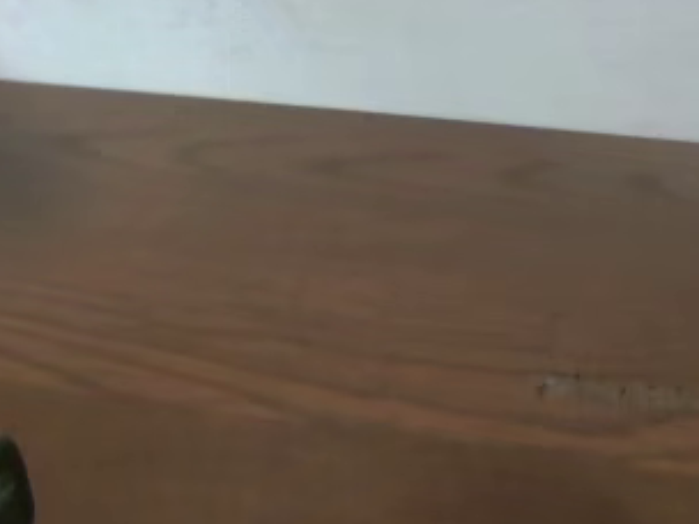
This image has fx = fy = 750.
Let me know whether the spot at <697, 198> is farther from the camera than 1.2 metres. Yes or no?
No.
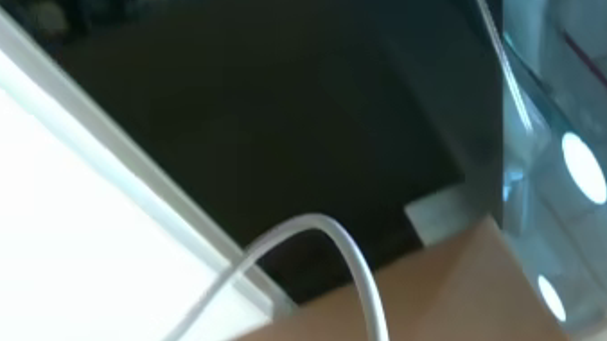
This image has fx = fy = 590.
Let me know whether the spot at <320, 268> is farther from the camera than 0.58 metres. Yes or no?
Yes.
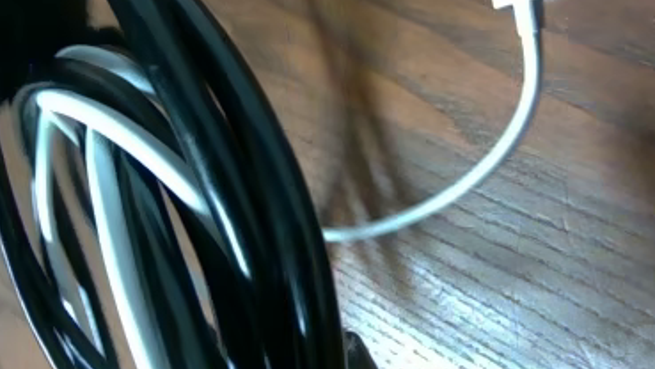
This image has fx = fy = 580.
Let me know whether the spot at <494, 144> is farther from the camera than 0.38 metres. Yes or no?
No.
